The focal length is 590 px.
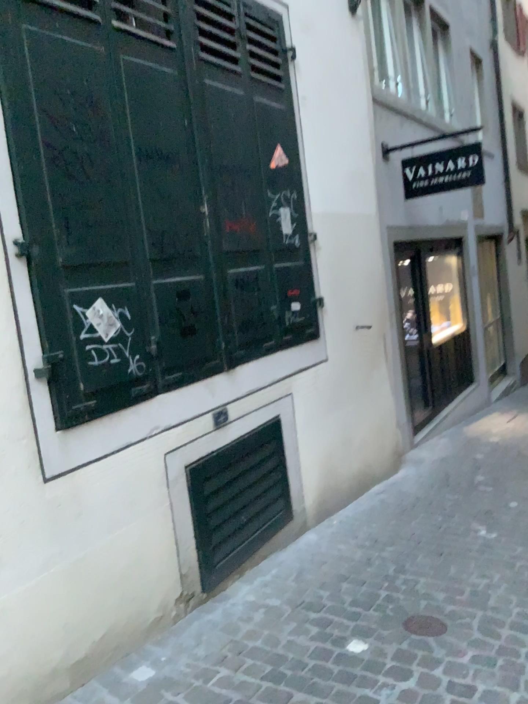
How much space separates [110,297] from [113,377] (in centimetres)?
32

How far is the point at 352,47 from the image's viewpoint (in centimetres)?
453

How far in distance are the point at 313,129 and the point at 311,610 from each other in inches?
115

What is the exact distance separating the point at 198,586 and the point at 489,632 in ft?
4.25

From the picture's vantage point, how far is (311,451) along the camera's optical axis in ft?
12.4

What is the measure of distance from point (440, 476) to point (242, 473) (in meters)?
2.28

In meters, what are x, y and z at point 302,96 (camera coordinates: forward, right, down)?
(3.82, 0.26, -1.61)

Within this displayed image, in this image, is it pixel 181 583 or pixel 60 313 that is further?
pixel 181 583

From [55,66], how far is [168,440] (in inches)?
61.8

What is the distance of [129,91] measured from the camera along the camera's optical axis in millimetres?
2482

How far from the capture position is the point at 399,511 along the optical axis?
401 cm

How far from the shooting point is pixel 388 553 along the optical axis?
10.9 ft

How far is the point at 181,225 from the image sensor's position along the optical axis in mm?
2758

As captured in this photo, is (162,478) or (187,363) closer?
(162,478)

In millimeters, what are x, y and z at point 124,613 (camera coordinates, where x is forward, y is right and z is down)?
(2365, -559, 1081)

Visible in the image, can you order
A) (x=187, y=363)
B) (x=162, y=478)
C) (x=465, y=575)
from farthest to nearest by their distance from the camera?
(x=465, y=575) → (x=187, y=363) → (x=162, y=478)

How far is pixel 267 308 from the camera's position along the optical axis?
3.41m

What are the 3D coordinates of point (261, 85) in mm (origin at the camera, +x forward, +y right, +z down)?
(3430, -9, -1510)

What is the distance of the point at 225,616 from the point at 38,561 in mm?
998

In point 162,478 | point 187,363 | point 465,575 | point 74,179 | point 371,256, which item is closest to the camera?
point 74,179

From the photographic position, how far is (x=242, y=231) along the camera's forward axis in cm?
320

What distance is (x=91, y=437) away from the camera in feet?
7.49

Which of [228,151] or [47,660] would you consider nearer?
[47,660]
